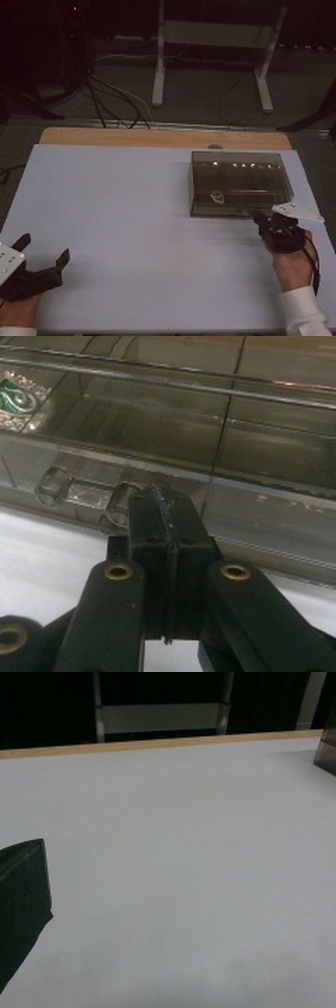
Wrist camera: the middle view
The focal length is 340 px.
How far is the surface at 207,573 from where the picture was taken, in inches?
2.9 inches
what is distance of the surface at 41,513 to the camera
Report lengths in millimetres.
204 millimetres
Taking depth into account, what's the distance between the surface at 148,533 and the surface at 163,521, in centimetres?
0.7 centimetres
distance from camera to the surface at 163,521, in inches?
3.5 inches
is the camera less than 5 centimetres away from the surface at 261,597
No
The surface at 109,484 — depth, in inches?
4.8 inches
